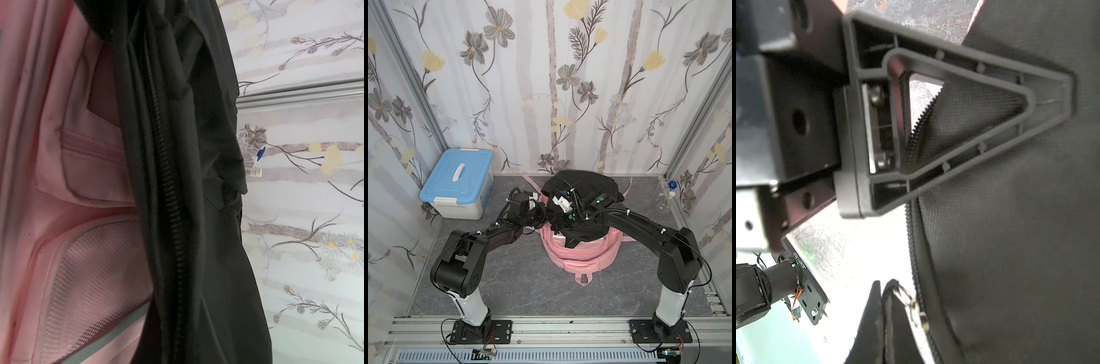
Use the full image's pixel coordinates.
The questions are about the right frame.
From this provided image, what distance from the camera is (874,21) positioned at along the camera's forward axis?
6.5 centimetres

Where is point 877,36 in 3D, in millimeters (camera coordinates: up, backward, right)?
(48, -69, -14)

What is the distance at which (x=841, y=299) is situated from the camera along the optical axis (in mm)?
345

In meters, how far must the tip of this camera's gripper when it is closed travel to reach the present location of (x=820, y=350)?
0.43

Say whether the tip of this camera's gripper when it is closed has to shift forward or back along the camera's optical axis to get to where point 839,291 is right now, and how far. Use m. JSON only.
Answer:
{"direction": "forward", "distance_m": 0.252}

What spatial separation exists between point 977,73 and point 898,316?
0.291ft

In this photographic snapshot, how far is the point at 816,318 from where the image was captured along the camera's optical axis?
0.37m

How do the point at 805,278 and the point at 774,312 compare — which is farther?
the point at 774,312

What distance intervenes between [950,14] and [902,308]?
26.2cm

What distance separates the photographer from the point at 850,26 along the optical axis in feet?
0.20

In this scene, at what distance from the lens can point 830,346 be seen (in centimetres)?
36.7

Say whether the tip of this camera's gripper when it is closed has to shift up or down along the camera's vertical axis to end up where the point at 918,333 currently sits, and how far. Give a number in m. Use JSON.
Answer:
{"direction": "down", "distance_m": 0.135}

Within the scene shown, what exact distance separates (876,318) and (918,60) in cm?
8.6

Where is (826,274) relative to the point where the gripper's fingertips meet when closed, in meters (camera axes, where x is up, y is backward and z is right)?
(-0.113, -0.266, -0.155)

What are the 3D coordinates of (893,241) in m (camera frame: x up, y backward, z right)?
(-0.077, -0.285, -0.037)

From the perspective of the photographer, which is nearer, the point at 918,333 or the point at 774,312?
the point at 918,333

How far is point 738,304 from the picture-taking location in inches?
10.94

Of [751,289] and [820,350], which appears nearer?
[751,289]

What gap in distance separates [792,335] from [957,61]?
23.64 inches

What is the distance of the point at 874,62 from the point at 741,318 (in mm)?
414

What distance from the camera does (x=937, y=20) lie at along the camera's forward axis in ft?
0.76

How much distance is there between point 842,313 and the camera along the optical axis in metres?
0.35

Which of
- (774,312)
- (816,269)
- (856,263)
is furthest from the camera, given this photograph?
(774,312)

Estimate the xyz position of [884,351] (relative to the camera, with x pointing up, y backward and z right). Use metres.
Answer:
(-0.050, -0.065, -0.011)

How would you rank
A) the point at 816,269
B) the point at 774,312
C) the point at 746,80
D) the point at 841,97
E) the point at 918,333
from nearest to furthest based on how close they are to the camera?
the point at 746,80, the point at 841,97, the point at 918,333, the point at 816,269, the point at 774,312

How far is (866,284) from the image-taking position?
12.39 inches

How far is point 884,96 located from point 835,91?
1.7 cm
